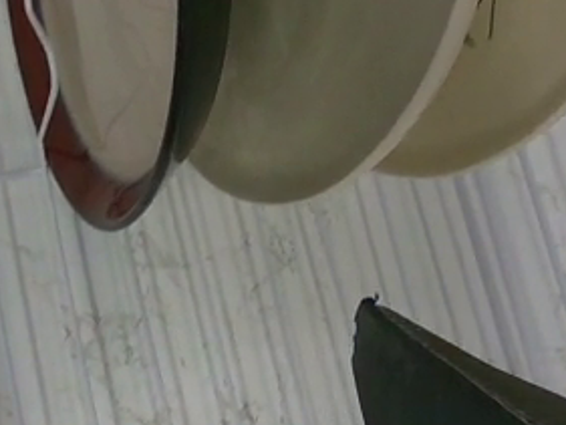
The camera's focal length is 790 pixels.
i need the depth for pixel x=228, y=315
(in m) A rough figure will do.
0.37 m

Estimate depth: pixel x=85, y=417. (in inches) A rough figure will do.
14 in

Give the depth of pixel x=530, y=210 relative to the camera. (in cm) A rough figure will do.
43 cm

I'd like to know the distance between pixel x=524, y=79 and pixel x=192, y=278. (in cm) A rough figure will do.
17 cm

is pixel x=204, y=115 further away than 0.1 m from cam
yep

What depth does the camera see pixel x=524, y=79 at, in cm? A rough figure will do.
28 cm

